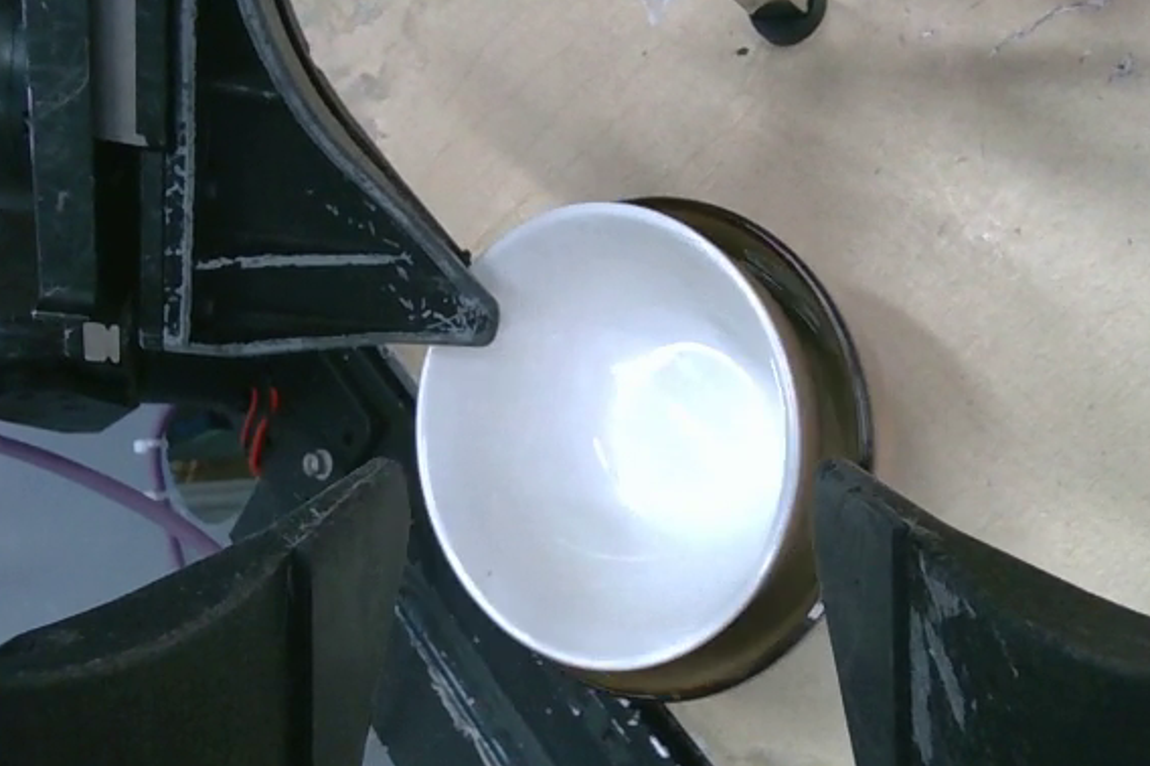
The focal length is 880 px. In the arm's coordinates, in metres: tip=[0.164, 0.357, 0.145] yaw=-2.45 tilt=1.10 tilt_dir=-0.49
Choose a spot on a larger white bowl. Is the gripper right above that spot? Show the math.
Larger white bowl: at (610, 456)
Going straight down, the gripper lands at: (886, 465)
Offset right in the picture ≈ -0.072 m
Offset up in the picture ≈ 0.002 m
Picture right, in the arm's axes = (cos(yaw), sin(yaw)) = (cos(-2.45), sin(-2.45)) = (-0.770, -0.638)
Picture up, in the arm's axes = (-sin(yaw), cos(yaw)) = (0.638, -0.770)
Move = offset right × picture right + offset up × picture up = -0.072 × (-0.770, -0.638) + 0.002 × (0.638, -0.770) = (0.057, 0.044) m
Target = tip + move = (0.164, 0.357) + (0.057, 0.044) = (0.221, 0.401) m
Distance to move = √(0.057² + 0.044²) = 0.072 m
Lined up (within 0.02 m)? 0.072 ≥ 0.02, so no
